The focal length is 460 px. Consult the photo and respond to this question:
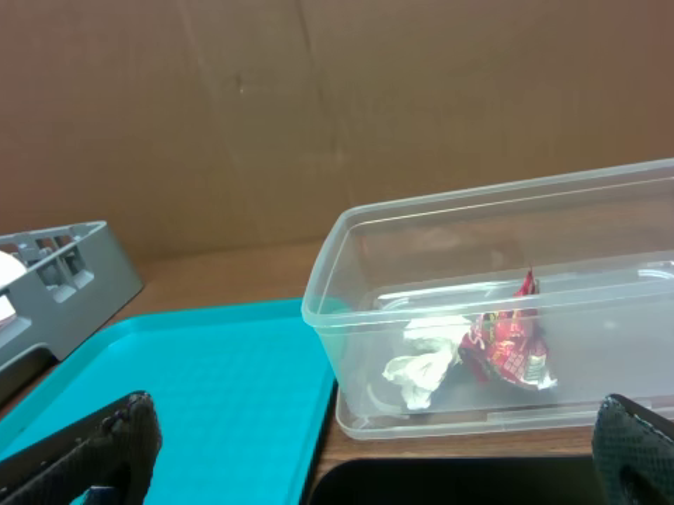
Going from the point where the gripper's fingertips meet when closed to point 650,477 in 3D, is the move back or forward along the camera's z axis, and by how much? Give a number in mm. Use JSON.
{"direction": "back", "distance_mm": 22}

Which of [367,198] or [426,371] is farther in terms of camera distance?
[367,198]

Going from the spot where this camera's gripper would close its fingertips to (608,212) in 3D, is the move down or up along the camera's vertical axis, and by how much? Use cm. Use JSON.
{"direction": "up", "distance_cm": 7.1}

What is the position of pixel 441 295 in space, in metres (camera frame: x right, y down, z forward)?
(0.105, 0.043, 0.448)

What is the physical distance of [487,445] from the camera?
0.29m

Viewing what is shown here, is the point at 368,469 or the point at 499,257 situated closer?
the point at 368,469

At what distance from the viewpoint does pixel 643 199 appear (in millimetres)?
381

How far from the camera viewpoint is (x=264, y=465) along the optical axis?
32.2 cm

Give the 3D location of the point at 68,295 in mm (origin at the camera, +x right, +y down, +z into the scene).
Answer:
(-302, 48, 538)

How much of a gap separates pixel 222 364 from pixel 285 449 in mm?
140

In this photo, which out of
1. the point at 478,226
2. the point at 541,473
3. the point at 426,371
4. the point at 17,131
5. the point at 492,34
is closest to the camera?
the point at 541,473

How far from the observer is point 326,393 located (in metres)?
0.36

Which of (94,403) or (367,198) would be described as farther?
(367,198)

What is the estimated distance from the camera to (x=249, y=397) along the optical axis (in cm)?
39.1

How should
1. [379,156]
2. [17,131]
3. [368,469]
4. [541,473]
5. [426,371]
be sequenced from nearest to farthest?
[541,473] < [368,469] < [426,371] < [379,156] < [17,131]

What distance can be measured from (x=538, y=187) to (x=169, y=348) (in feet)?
1.32

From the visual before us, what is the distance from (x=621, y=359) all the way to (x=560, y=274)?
17.2 cm

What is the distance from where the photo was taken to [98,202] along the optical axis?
2.374 ft

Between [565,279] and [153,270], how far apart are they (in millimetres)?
574

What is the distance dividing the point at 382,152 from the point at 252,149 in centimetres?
17.7

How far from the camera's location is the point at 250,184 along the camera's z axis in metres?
0.65

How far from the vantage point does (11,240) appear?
2.208 feet

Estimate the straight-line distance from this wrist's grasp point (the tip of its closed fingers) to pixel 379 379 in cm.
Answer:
21.9

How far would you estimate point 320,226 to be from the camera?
2.162ft

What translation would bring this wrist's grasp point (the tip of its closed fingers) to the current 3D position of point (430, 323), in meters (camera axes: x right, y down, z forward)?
(0.048, 0.007, 0.170)

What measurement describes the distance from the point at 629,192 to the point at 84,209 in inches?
29.10

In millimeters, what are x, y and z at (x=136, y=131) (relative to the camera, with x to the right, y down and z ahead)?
(-274, -167, 648)
